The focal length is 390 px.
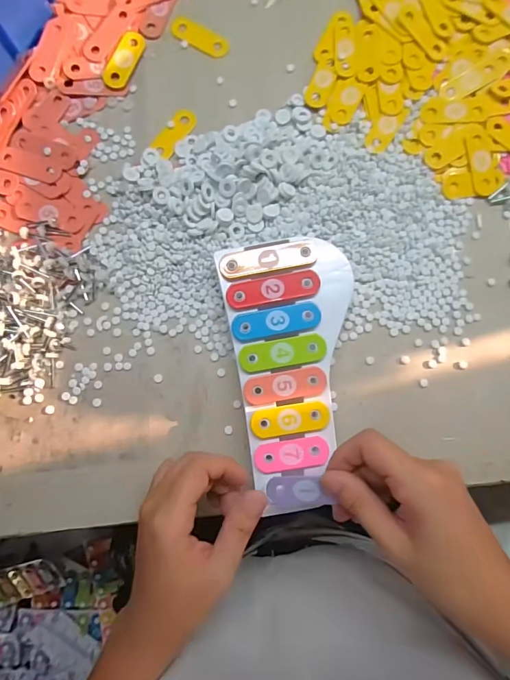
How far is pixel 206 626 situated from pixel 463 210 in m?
0.425

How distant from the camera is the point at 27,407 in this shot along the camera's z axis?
1.159 feet

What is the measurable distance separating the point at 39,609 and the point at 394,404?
0.837 metres

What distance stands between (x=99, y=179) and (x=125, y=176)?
0.036 metres

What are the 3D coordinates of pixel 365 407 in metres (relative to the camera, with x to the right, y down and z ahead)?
(0.100, 0.061, 0.350)

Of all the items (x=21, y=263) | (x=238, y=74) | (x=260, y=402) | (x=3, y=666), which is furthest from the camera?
(x=3, y=666)

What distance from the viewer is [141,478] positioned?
0.344 m

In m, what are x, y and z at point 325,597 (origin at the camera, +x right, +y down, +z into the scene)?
(0.058, 0.212, 0.317)

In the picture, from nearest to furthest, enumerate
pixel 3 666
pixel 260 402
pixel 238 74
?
1. pixel 260 402
2. pixel 238 74
3. pixel 3 666

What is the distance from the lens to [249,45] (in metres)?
0.400

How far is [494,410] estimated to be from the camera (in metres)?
0.350

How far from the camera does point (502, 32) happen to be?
386mm

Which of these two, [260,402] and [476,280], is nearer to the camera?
[260,402]

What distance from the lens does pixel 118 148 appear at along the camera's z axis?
1.269 ft

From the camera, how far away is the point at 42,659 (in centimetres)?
73.8

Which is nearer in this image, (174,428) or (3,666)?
(174,428)

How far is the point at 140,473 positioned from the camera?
1.132 ft

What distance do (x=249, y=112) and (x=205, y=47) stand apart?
0.284ft

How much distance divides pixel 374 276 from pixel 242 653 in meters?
0.321

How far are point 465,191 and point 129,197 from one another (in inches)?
12.84

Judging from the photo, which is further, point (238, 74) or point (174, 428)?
point (238, 74)

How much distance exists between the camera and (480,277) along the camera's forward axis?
36.8cm

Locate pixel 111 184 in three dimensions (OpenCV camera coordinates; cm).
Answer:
(-14.2, -15.4, 38.1)
